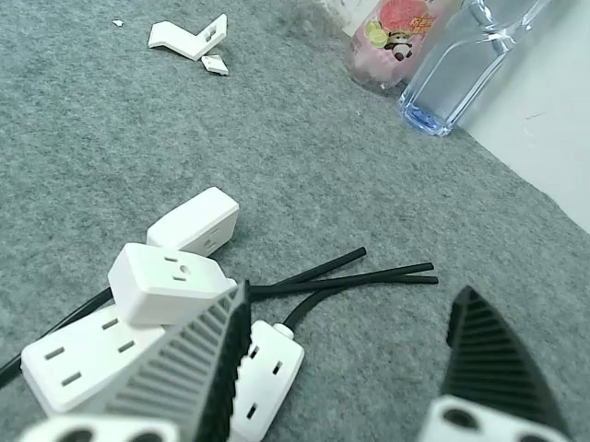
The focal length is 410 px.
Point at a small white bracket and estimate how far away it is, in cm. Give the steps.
Position in the image: (167, 34)
Opposite edges: (148, 44), (226, 35)
Apparent size = √((226 − 148)² + (44 − 35)²) = 79 px
True size ≈ 5.1 cm
Depth = focal length × true size ÷ apparent size = 410 × 5.1 ÷ 79 = 26.5 cm
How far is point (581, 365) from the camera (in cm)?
24.4
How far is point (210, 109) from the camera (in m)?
0.258
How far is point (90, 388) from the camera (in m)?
0.132
